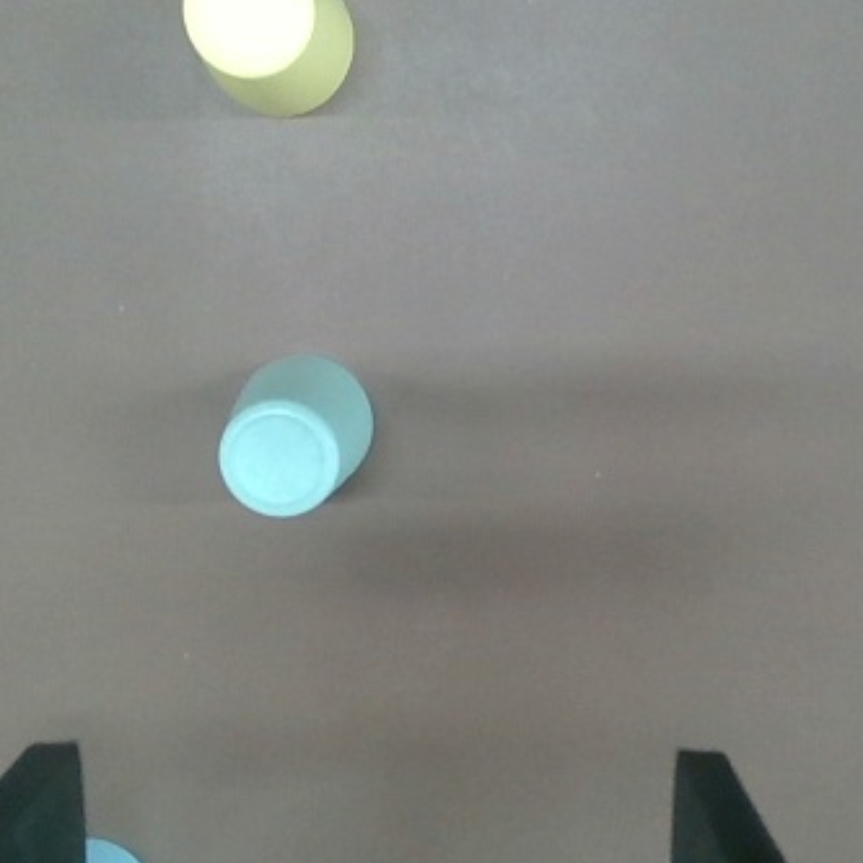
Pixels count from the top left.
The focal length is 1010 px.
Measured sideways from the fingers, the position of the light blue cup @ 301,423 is 2.2 inches to the left.
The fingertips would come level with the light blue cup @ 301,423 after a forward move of 11.8 inches.
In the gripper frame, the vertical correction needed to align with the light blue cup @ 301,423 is 0.7 inches up.
